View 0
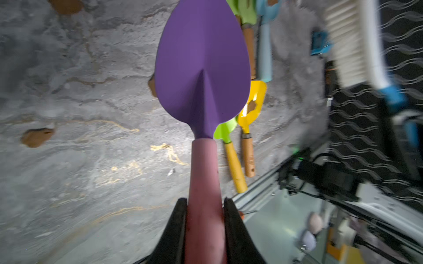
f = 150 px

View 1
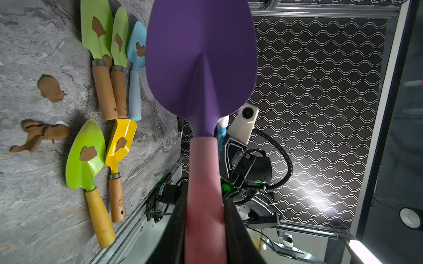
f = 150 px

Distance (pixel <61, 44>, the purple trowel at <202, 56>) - 21 centimeters
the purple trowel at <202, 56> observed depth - 10 centimeters
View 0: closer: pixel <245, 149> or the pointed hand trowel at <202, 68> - The pointed hand trowel at <202, 68>
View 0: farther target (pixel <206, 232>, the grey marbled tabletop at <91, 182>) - The grey marbled tabletop at <91, 182>
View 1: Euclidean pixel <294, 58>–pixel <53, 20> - 85 centimeters
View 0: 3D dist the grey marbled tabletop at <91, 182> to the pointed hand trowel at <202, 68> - 19 centimeters
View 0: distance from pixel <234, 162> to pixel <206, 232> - 23 centimeters
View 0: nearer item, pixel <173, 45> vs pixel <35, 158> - Pixel <173, 45>
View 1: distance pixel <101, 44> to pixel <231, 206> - 30 centimeters
